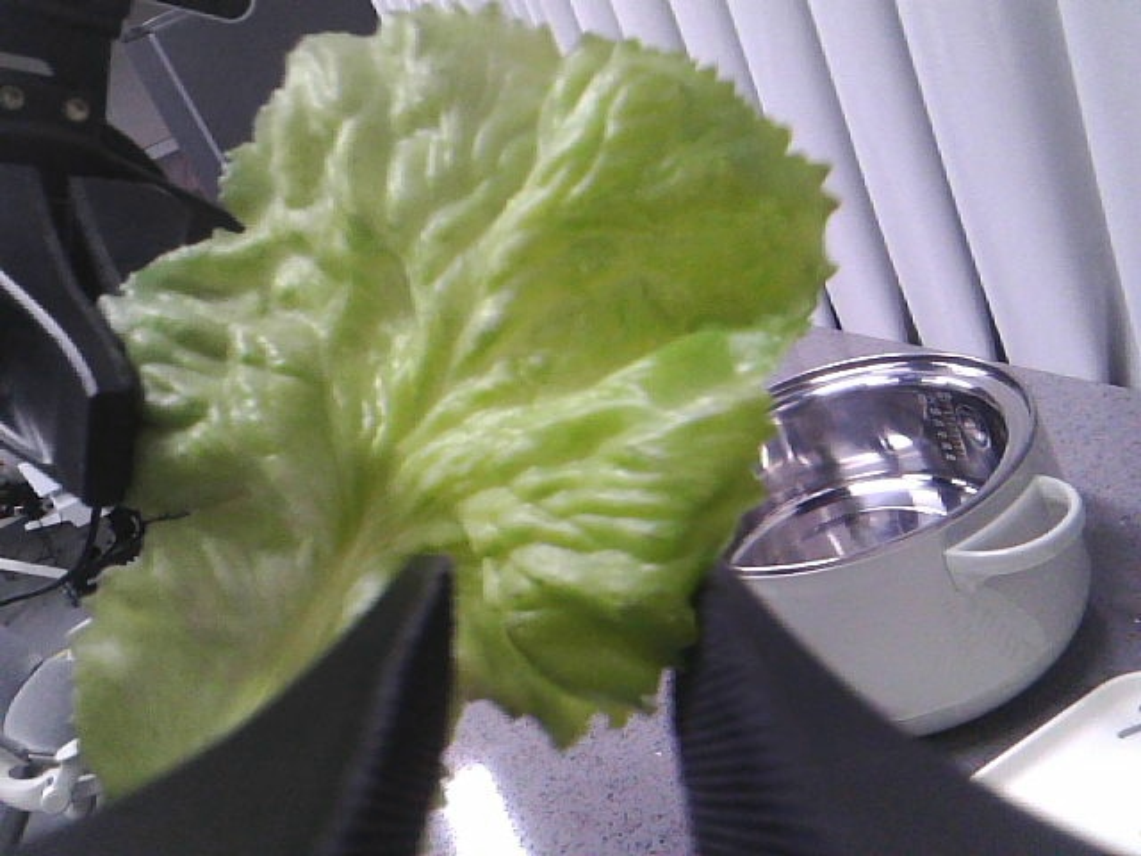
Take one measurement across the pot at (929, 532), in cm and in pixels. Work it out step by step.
Physical size ≈ 24.8 cm
Edge pixels: (781, 383), (1054, 657)
Size in pixels = √((1054 - 781)² + (657 - 383)²) = 387 px
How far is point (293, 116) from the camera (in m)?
0.150
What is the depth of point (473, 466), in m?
0.125
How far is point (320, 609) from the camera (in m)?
0.133
